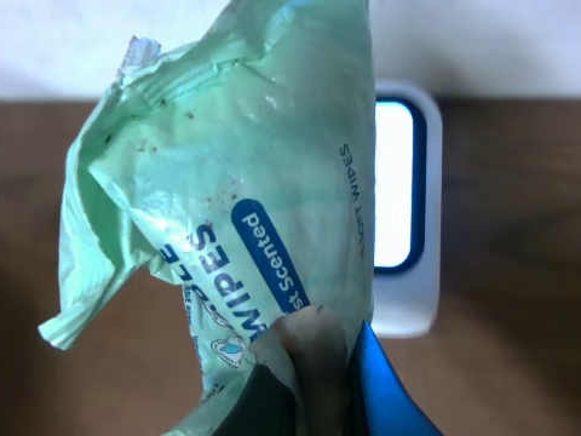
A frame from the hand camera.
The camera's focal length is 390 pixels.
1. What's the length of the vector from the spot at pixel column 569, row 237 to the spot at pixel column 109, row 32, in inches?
approx. 12.6 inches
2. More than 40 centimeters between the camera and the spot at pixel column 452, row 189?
nope
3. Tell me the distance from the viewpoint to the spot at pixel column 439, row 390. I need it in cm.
approx. 21.5 centimeters
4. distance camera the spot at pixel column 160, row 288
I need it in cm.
approx. 26.7 centimeters
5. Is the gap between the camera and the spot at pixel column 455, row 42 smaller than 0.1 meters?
nope
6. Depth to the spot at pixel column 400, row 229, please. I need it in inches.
approx. 7.0 inches
